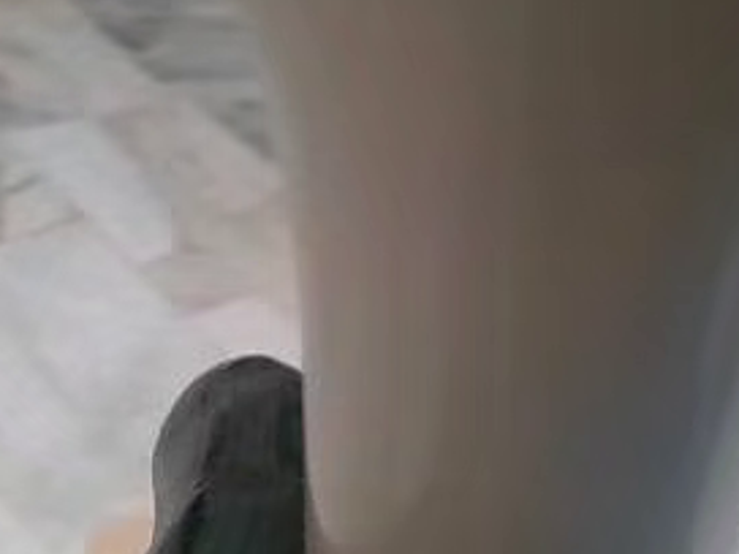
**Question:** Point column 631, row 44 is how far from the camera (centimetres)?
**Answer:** 5.3

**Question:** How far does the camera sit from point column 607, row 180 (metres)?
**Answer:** 0.056

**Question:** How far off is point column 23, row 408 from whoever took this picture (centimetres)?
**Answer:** 111.1

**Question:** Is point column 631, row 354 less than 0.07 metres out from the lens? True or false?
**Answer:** True

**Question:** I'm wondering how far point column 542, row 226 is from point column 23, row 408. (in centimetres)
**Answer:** 112.2

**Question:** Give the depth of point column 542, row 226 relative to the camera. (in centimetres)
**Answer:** 5.7

